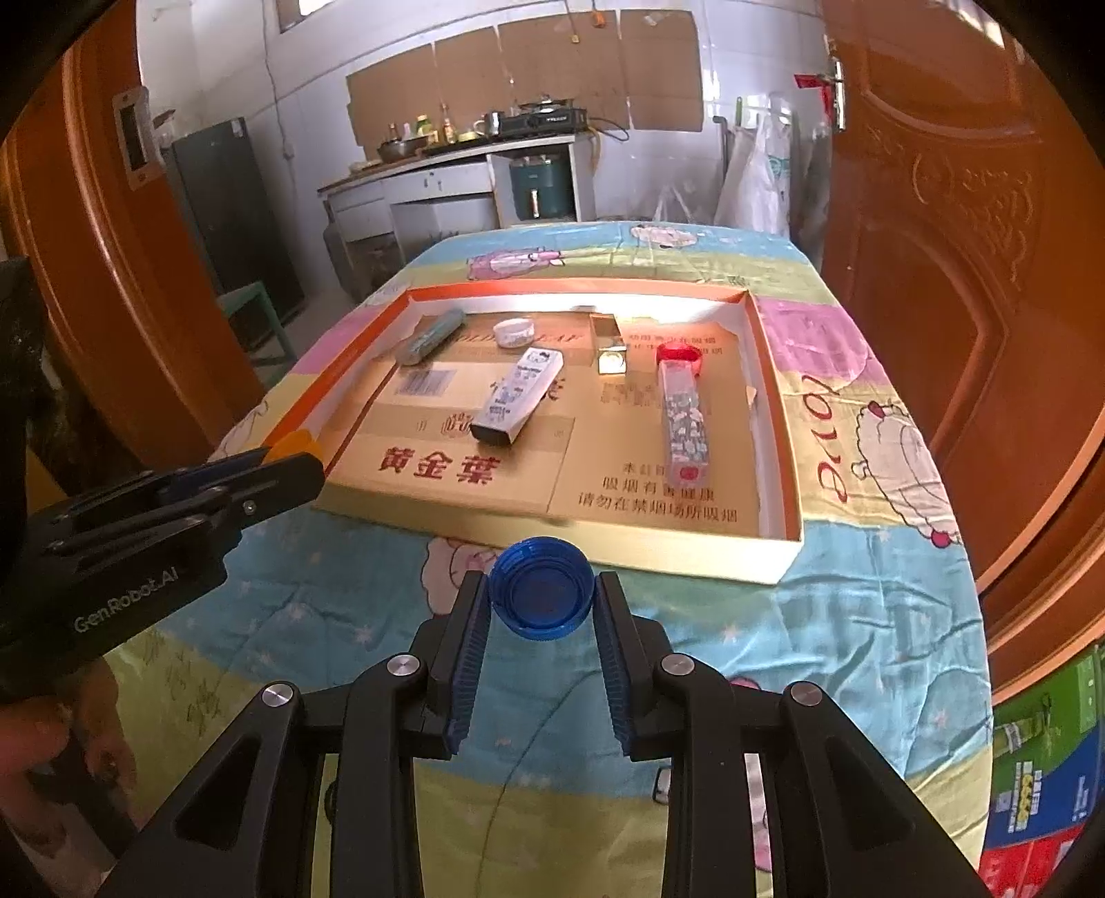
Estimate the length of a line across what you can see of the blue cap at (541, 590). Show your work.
True size ≈ 3.1 cm
Opposite edges: (541, 537), (541, 641)
Apparent size = 641 - 537 = 104 px
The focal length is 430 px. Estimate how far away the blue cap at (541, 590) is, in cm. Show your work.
Distance = focal length * true size / apparent size = 430 * 3.1 / 104 = 12.8 cm
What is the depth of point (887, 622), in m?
0.14
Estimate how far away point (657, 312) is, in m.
0.31
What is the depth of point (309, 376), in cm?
34.0
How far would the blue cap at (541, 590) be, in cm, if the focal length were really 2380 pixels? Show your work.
Distance = focal length * true size / apparent size = 2380 * 3.1 / 104 = 70.9 cm
